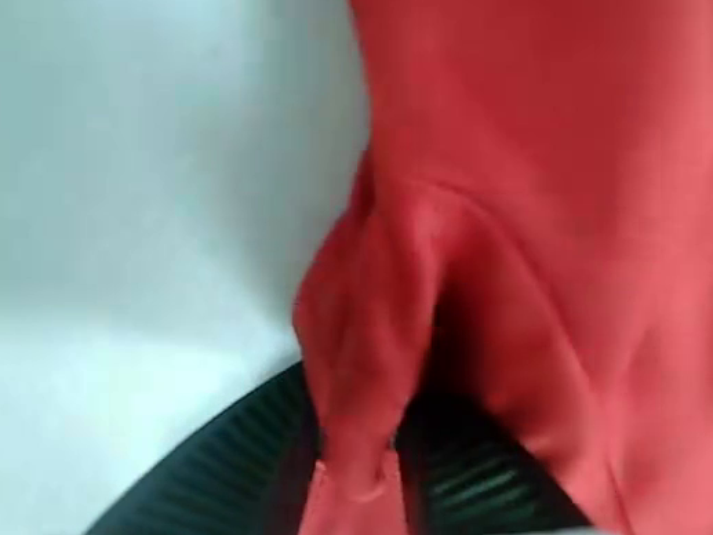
Operator: How far does the camera sit from point (362,185), in centimetres?
Robot: Roughly 10.2 centimeters
Operator: Please tell me the depth of point (626,469) as seen from the camera. Report lengths in centimetres.
Robot: Roughly 13.0 centimeters
Operator: Need depth of point (625,461) from the camera. Report lengths in centimetres.
Robot: Roughly 12.9 centimeters
Operator: Which is at a greater distance from the camera, point (157,432) or point (131,33)?
Robot: Point (157,432)
